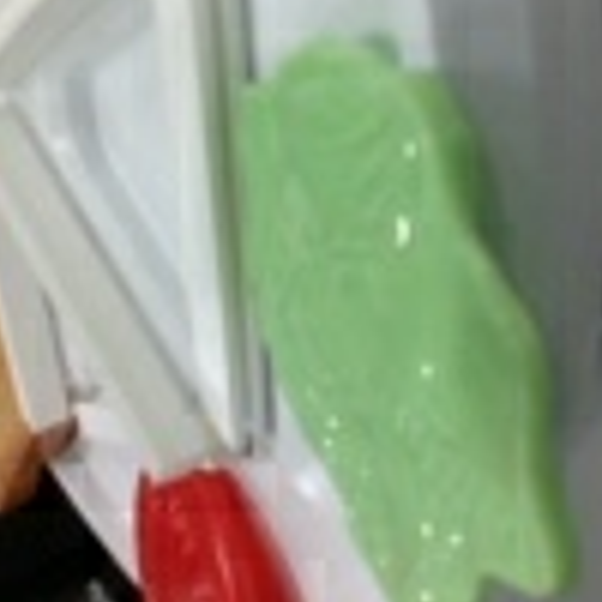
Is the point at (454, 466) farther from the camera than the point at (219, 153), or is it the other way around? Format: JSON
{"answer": "point at (219, 153)"}
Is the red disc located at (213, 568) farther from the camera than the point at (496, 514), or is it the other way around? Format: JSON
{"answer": "red disc located at (213, 568)"}
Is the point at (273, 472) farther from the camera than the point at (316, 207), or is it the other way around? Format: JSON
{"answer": "point at (273, 472)"}
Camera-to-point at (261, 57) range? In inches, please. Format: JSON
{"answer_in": 4.8}
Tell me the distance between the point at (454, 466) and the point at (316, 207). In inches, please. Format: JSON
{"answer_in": 1.3}
